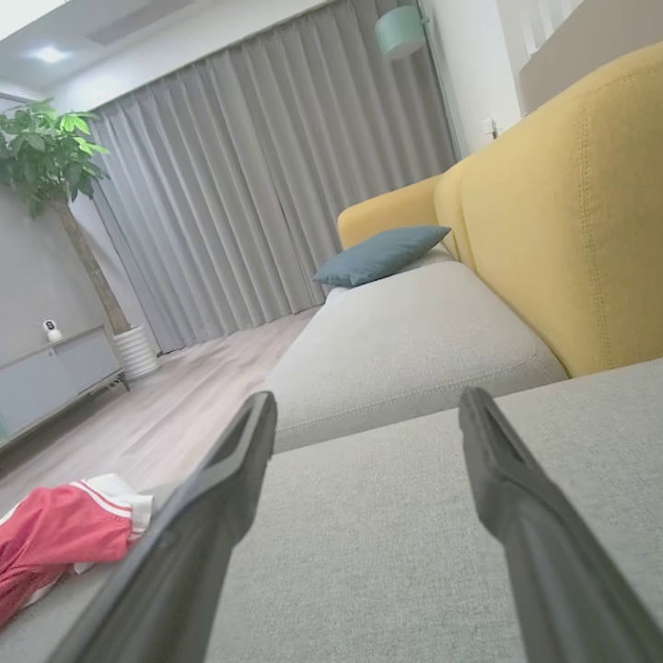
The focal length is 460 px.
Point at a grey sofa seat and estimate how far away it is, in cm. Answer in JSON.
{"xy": [412, 337], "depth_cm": 82.2}
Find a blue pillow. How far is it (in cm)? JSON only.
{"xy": [395, 247], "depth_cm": 177.0}
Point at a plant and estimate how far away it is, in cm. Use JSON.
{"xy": [40, 164], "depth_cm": 299.6}
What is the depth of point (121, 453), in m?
1.926
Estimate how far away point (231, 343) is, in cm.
362.7
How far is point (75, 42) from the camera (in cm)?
320.3
